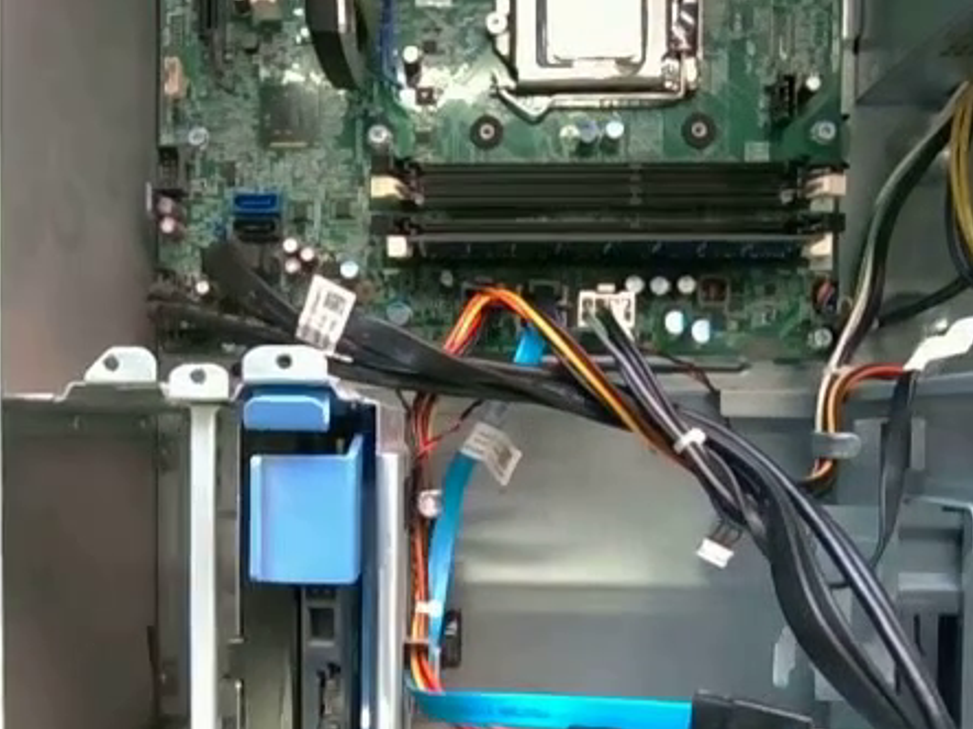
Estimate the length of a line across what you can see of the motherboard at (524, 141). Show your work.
Physical span ≈ 24.4 cm
Edges: (159, 141), (844, 141)
Apparent span = 844 − 159 = 685 px
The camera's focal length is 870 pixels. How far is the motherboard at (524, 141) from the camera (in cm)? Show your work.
Depth = focal length × physical span / apparent span = 870 × 24.4 / 685 = 31.0 cm
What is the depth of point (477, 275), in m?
0.309
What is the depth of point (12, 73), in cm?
22.2
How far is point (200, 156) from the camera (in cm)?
31.6
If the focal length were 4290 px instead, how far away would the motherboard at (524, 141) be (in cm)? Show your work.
Depth = focal length × physical span / apparent span = 4290 × 24.4 / 685 = 152.8 cm
